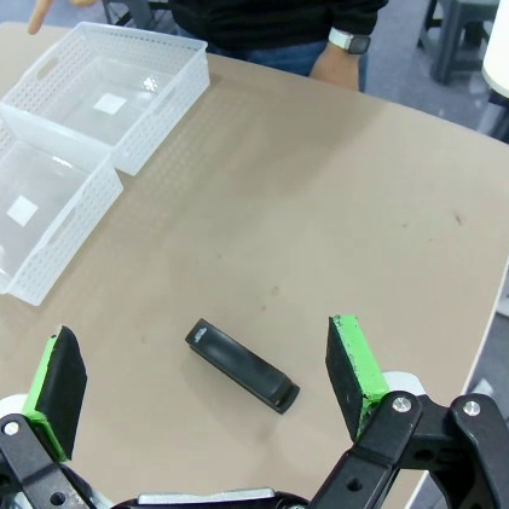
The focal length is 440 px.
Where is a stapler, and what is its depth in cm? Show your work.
Pixel: (241, 368)
Opposite edges: (192, 328), (292, 402)
Span in the image = √((292 − 192)² + (402 − 328)²) = 124 px
Physical span ≈ 11.9 cm
Depth = focal length × physical span / span in the image = 440 × 11.9 / 124 = 42.2 cm
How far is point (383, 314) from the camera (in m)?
0.428
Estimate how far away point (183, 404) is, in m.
0.417
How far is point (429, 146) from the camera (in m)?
0.518
